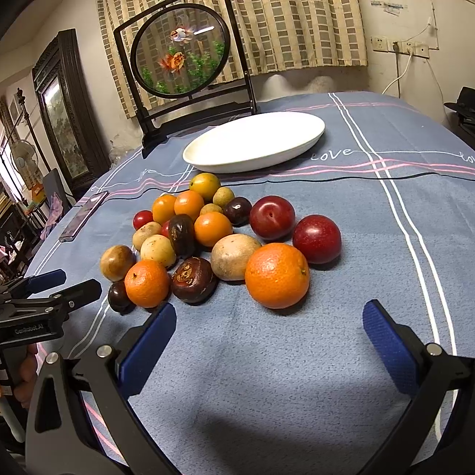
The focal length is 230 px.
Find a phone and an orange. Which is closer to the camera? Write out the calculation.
Phone: pixel (95, 200), depth ≈ 40.5 cm
Orange: pixel (278, 271), depth ≈ 13.7 cm
Comparison: 13.7 < 40.5
Answer: orange
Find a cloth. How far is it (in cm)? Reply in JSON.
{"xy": [250, 388], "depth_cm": 12.0}
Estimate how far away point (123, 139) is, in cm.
127.5
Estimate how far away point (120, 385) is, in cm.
4.9
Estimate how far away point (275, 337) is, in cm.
14.4
